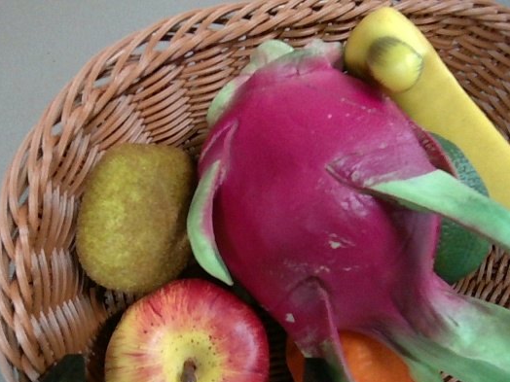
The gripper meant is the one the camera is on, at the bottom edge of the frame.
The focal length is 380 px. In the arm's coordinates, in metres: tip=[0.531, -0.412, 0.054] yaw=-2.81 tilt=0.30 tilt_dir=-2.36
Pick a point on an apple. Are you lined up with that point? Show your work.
Apple: pixel (187, 366)
Spot straight below the gripper: (194, 379)
Error right in the picture ≈ -0.006 m
Error up in the picture ≈ 0.010 m
Picture right, in the arm's axes = (cos(yaw), sin(yaw)) = (cos(-2.81), sin(-2.81)) = (-0.946, -0.326)
Picture up, in the arm's axes = (-sin(yaw), cos(yaw)) = (0.326, -0.946)
Move = error right * picture right + error up * picture up = -0.006 * (-0.946, -0.326) + 0.010 * (0.326, -0.946) = (0.009, -0.008) m
Target = tip + move = (0.531, -0.412) + (0.009, -0.008) = (0.540, -0.420) m
Length of the move = sqrt(0.009^2 + (-0.008)^2) = 0.012 m
Lined up (within 0.02 m)? 0.012 < 0.02, so yes
